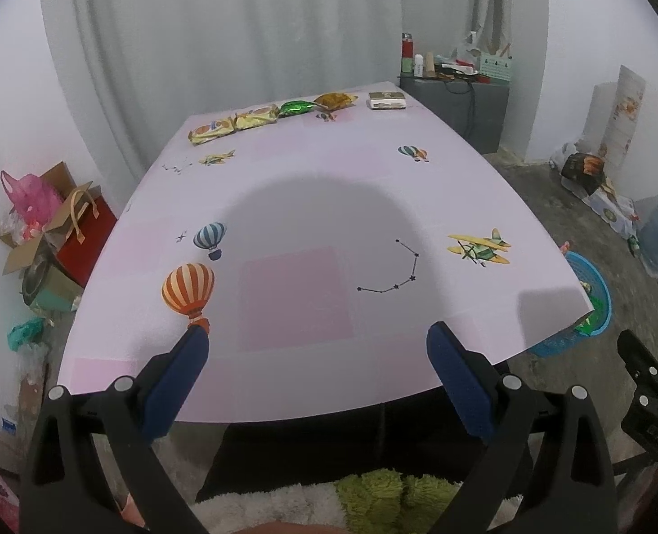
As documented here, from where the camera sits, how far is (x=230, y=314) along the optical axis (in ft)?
0.73

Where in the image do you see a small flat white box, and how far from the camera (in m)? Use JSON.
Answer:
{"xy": [387, 100], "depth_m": 0.467}

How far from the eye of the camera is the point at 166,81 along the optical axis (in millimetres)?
780

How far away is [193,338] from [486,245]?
0.26m

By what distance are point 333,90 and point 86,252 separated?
119.9 centimetres

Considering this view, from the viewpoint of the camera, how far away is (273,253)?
26.4cm

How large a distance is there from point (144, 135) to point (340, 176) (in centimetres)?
112.6

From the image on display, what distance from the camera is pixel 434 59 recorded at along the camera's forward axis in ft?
3.15

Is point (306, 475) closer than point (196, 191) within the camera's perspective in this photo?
Yes

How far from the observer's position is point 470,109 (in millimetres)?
970

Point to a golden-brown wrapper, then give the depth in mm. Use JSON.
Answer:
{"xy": [336, 100], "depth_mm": 473}

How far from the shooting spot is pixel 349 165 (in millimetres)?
351

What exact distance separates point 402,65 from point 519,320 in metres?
1.19

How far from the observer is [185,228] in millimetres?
301

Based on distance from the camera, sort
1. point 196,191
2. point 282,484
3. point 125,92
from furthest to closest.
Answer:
point 125,92, point 196,191, point 282,484

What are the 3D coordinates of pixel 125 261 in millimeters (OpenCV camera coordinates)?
(-250, -4, 275)

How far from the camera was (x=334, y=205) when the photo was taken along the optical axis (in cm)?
30.1

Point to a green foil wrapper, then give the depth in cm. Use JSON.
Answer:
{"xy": [295, 108], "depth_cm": 48.4}

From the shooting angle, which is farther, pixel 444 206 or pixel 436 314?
pixel 444 206

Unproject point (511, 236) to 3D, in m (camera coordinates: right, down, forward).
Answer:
(0.196, -0.030, 0.249)
